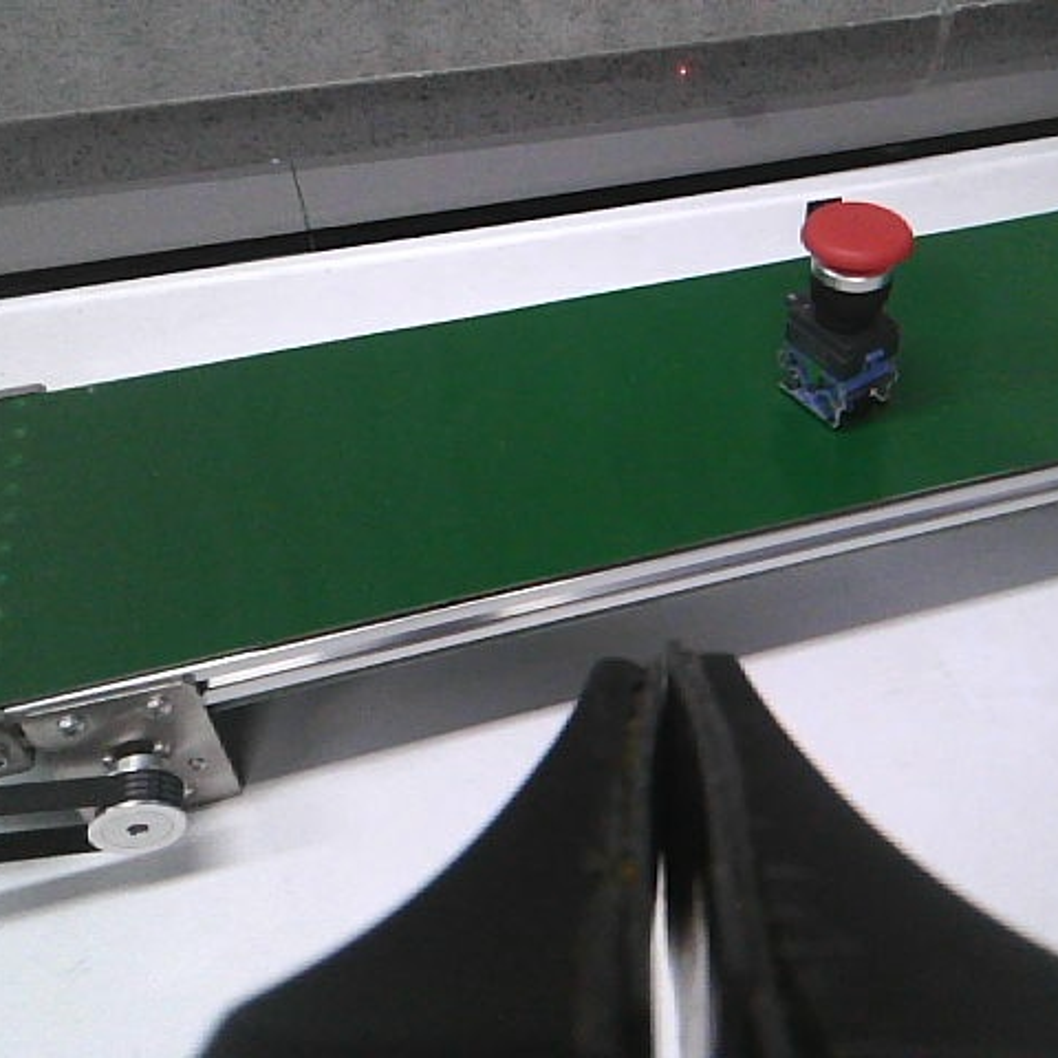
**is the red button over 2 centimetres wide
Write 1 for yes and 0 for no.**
1

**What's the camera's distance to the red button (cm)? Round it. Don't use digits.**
thirty-six centimetres

